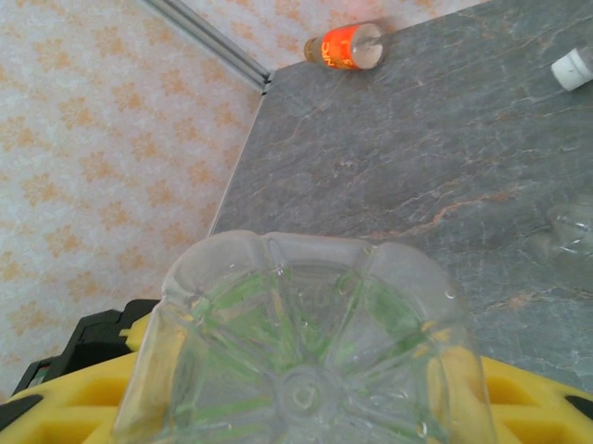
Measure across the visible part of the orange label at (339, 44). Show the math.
Real size ≈ 5.4 cm
Endpoints: (339, 67), (340, 28)
Size in the image = √((340 - 339)² + (67 - 28)²) = 39 px
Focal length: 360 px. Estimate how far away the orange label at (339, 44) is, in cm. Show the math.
Depth = focal length · real size / size in the image = 360 · 5.4 / 39 = 49.8 cm
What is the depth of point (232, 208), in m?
0.687
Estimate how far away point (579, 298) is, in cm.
27.4
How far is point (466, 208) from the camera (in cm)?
36.2
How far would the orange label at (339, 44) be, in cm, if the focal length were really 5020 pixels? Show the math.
Depth = focal length · real size / size in the image = 5020 · 5.4 / 39 = 695.1 cm
